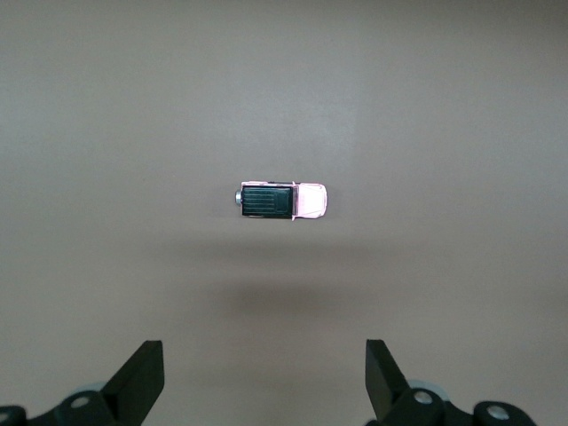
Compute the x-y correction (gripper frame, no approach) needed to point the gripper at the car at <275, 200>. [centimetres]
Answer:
Left 0.6 cm, up 5.8 cm
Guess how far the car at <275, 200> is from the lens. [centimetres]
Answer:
Roughly 47.7 cm
